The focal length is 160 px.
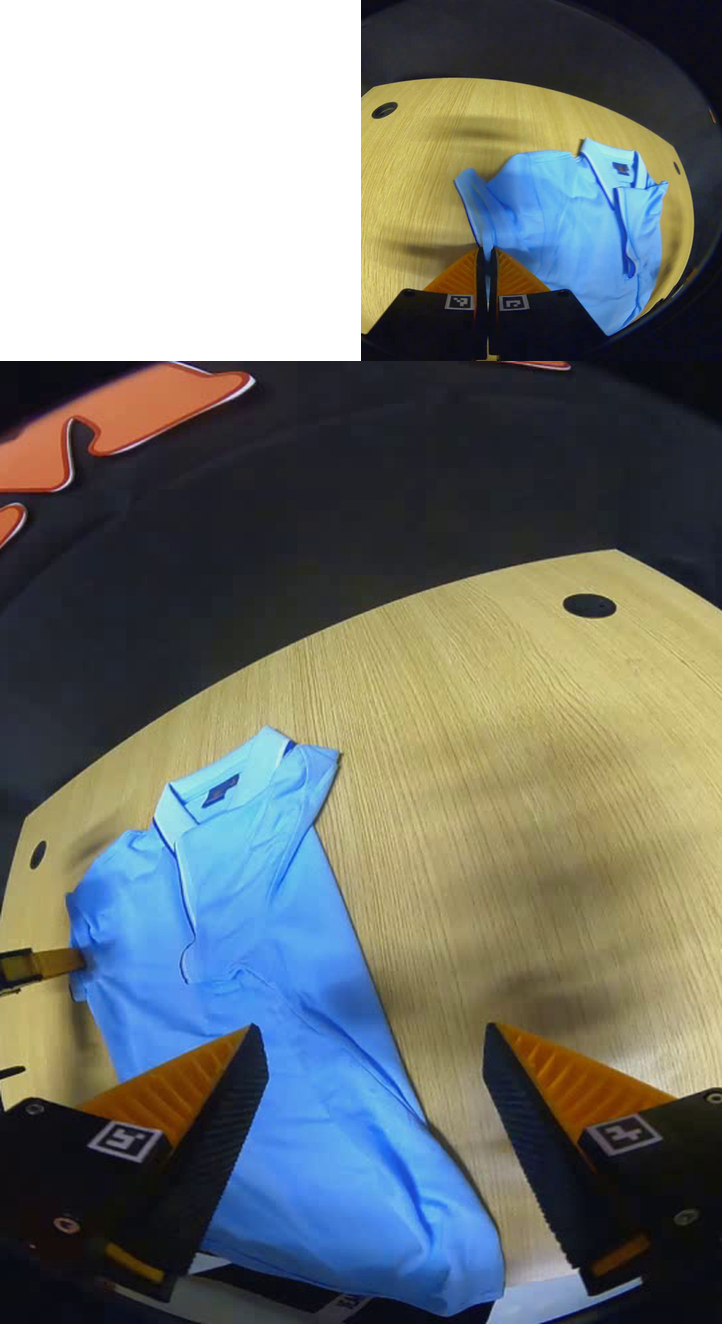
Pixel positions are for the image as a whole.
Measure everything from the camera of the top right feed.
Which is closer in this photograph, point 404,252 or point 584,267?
point 404,252

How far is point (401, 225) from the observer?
0.403 ft

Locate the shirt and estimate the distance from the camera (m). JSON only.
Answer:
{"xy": [567, 215], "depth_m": 0.191}

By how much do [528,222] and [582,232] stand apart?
75mm

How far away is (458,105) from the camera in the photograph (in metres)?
0.239

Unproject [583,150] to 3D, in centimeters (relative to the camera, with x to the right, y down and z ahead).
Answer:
(6.9, -5.2, 24.6)

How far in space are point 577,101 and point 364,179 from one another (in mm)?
480

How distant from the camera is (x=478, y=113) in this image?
9.59 inches

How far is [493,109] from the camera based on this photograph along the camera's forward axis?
258 millimetres

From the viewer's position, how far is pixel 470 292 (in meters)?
0.065

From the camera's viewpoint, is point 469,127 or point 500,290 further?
point 469,127

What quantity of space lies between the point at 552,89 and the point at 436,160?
1.109 feet

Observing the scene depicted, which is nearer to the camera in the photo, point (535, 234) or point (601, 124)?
point (535, 234)

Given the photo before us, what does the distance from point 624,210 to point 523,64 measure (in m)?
0.353

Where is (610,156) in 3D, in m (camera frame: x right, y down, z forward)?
(0.132, -0.049, 0.280)

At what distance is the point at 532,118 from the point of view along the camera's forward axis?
0.276m

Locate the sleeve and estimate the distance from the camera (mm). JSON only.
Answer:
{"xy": [479, 210], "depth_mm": 151}

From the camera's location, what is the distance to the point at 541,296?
0.065m

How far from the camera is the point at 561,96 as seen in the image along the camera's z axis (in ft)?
1.165

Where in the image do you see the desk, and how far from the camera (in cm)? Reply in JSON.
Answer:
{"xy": [377, 201], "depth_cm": 11.8}
